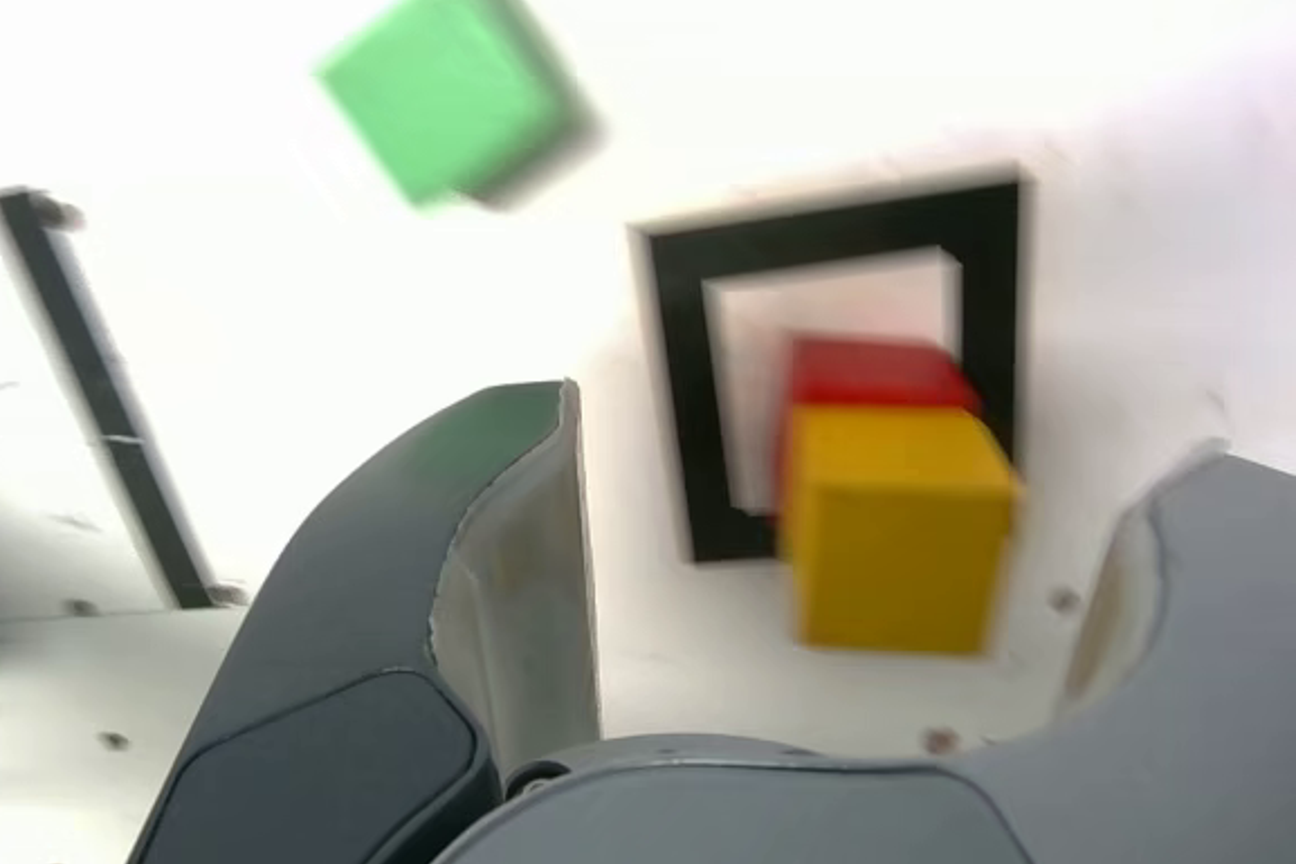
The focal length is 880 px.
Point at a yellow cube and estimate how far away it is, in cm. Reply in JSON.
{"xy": [899, 510], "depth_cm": 17.9}
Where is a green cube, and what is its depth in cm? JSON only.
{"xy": [454, 90], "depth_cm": 18.8}
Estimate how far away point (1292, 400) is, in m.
0.228
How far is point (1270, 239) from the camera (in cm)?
21.2
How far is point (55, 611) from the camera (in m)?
0.331
